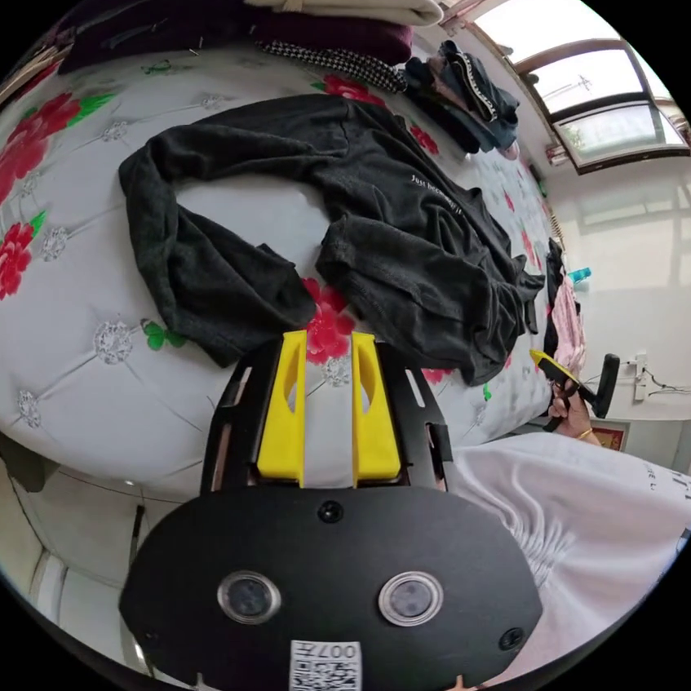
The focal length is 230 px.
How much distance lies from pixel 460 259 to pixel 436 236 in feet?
0.196

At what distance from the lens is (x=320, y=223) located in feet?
0.843

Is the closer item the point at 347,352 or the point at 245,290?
the point at 245,290

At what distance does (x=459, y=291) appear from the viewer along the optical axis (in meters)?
0.346

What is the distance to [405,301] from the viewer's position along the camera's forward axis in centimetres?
30.6

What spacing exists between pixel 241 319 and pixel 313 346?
0.268 ft

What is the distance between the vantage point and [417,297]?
31.5cm

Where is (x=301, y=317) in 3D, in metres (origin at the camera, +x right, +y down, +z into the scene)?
(-0.046, -0.029, 0.233)

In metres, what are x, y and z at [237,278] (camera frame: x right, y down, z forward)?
(-0.095, -0.059, 0.184)

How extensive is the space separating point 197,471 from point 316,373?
0.162 metres

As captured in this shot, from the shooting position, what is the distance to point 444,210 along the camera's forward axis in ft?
1.205

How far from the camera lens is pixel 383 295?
0.287 m

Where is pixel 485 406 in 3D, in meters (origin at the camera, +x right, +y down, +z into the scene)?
(0.303, 0.135, 0.438)

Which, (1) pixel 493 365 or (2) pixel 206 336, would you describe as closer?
(2) pixel 206 336

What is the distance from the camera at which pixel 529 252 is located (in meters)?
0.760

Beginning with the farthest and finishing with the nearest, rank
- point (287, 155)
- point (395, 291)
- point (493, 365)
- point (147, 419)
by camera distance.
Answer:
point (493, 365) > point (395, 291) > point (287, 155) > point (147, 419)

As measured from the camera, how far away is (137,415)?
15.0cm

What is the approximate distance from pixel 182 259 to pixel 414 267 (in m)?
0.299

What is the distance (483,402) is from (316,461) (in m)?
0.380

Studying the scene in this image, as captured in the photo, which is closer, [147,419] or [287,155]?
[147,419]

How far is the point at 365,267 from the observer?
0.878 ft

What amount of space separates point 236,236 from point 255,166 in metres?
0.097

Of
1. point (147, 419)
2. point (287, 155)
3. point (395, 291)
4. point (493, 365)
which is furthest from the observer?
point (493, 365)
